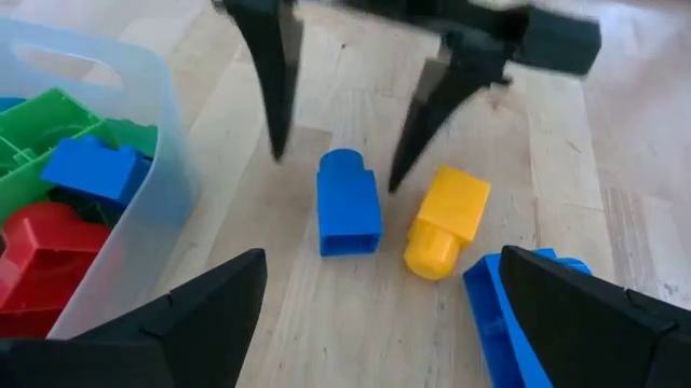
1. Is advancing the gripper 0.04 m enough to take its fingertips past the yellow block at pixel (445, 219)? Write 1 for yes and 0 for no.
0
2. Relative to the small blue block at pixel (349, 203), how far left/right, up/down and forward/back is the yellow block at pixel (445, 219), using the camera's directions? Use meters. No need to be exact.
0.05 m to the right, 0.01 m down and 0.00 m back
